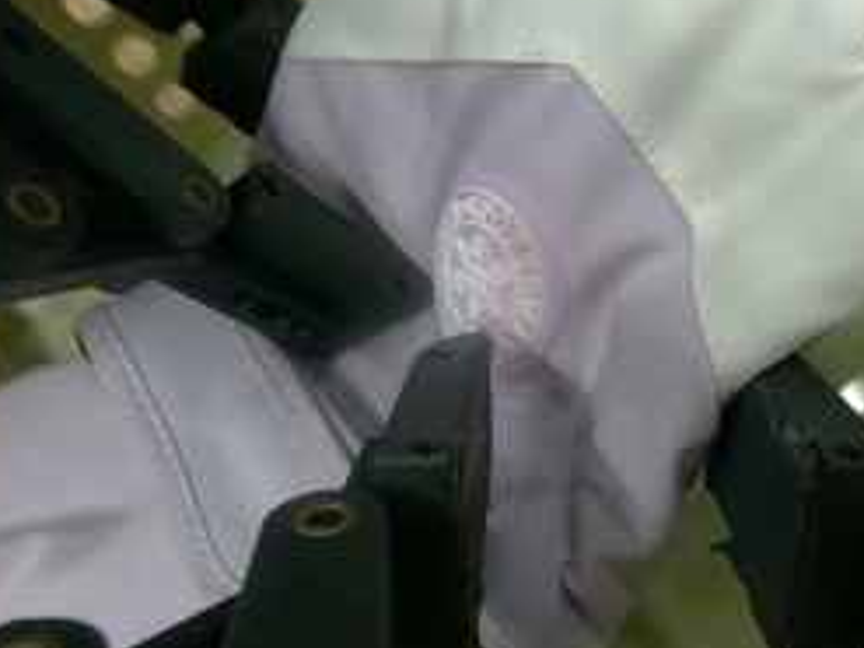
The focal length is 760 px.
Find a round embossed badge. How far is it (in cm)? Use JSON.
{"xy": [498, 274], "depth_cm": 9.9}
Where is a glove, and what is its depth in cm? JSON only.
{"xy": [669, 138], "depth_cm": 8.6}
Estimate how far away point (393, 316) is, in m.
0.111
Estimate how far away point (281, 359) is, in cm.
11.2
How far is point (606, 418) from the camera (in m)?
0.092
